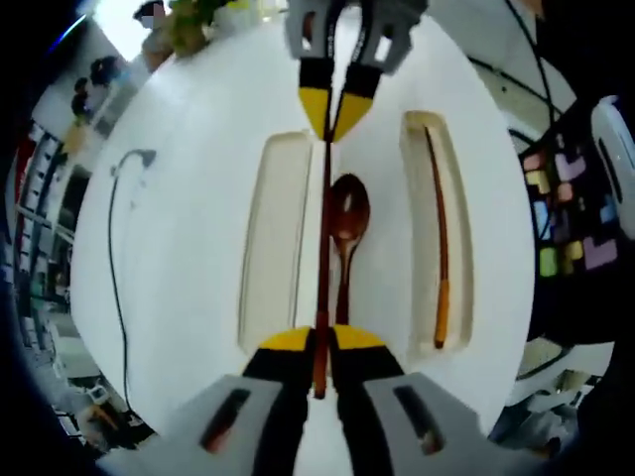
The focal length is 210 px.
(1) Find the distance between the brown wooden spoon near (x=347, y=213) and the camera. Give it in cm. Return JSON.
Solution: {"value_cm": 17.2}
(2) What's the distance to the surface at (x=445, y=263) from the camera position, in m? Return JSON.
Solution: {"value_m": 0.163}
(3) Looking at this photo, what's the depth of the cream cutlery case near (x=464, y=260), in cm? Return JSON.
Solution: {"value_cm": 16.2}
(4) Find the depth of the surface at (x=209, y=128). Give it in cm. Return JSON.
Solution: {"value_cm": 25.3}
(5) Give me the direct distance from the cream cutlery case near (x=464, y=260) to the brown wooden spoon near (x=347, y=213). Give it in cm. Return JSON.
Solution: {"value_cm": 12.1}
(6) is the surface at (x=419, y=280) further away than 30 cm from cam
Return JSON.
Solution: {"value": false}
